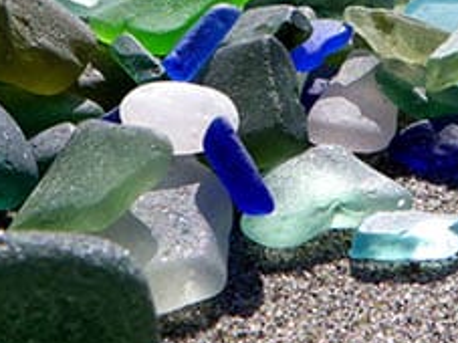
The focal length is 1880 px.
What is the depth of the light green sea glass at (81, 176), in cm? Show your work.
Endpoints: (10, 228), (171, 146)
Real span ≈ 2.4 cm
Span in the image = √((171 - 10)² + (228 - 146)²) = 181 px
Depth = focal length · real span / span in the image = 1880 · 2.4 / 181 = 24.9 cm
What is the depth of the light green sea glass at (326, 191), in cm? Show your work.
Endpoints: (242, 232), (394, 181)
Real span ≈ 2.3 cm
Span in the image = √((394 - 242)² + (232 - 181)²) = 160 px
Depth = focal length · real span / span in the image = 1880 · 2.3 / 160 = 27.0 cm
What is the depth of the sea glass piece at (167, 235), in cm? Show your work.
Endpoints: (144, 193), (218, 294)
Real span ≈ 1.7 cm
Span in the image = √((218 - 144)² + (294 - 193)²) = 125 px
Depth = focal length · real span / span in the image = 1880 · 1.7 / 125 = 25.6 cm
